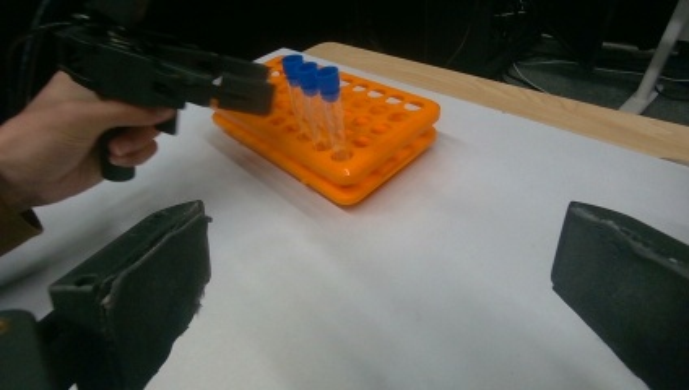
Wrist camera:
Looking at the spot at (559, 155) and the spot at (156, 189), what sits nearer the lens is the spot at (559, 155).
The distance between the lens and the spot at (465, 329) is 21 cm.
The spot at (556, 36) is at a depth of 168 cm.
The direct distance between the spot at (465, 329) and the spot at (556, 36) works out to 193 cm.
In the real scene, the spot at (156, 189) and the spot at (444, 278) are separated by 29 cm, point to point.
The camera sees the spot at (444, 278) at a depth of 24 cm.
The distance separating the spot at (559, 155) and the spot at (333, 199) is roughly 20 cm.
